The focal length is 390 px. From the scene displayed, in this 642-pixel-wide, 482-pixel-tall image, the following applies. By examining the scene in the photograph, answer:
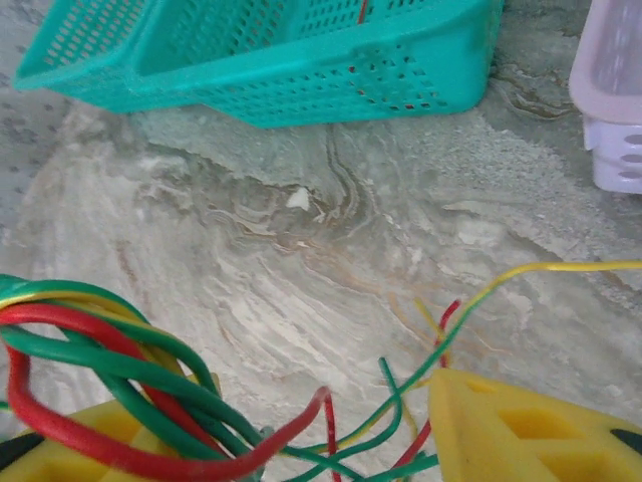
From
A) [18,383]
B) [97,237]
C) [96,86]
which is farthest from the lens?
[97,237]

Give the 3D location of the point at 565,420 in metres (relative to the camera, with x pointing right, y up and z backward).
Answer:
(0.042, -0.031, -0.067)

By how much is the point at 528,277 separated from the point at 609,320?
38mm

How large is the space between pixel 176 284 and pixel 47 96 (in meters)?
0.526

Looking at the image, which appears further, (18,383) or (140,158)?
(140,158)

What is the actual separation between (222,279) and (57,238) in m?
0.303

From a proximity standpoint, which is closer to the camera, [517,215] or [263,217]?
[517,215]

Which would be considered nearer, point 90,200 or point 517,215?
point 517,215

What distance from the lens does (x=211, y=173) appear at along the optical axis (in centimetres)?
36.3

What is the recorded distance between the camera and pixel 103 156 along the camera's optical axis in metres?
0.493

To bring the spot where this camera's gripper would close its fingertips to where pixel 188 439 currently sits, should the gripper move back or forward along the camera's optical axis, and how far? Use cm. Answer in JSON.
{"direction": "back", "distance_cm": 2.5}

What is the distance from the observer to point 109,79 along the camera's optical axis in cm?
36.7

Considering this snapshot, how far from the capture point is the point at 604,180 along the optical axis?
0.179 meters

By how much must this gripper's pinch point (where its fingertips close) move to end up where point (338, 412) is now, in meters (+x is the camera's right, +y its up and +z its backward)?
(0.008, -0.061, -0.128)

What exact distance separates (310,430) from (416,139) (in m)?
0.193

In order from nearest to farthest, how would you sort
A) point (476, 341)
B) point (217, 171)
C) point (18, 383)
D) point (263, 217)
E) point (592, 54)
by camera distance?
point (18, 383)
point (592, 54)
point (476, 341)
point (263, 217)
point (217, 171)

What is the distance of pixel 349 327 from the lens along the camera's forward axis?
9.32 inches

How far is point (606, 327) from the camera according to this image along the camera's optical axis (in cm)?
17.3

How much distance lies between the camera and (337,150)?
0.292 metres

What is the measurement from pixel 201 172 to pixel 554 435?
355 millimetres

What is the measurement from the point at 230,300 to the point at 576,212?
22.9cm

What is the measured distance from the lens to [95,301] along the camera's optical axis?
71 millimetres

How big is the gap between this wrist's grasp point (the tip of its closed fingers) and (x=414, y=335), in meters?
0.132

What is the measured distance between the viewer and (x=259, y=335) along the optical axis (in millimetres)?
269

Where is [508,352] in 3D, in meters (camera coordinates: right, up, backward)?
(0.090, -0.054, -0.189)

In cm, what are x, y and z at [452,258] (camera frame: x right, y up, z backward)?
(7.3, -1.0, -21.9)

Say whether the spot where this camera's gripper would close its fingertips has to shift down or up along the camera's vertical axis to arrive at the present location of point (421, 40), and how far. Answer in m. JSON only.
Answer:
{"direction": "up", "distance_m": 0.123}
